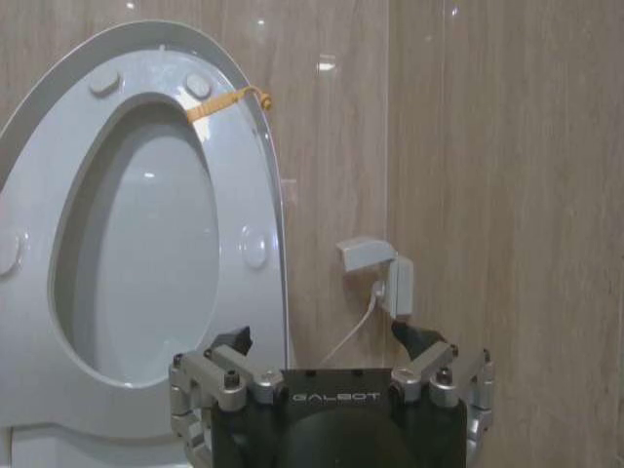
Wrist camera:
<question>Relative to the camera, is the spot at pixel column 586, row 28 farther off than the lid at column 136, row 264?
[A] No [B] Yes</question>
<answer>A</answer>
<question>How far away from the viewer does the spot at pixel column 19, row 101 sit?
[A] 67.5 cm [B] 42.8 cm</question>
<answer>A</answer>
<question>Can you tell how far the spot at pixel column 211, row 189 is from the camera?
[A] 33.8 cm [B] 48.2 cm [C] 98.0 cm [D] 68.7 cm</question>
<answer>B</answer>
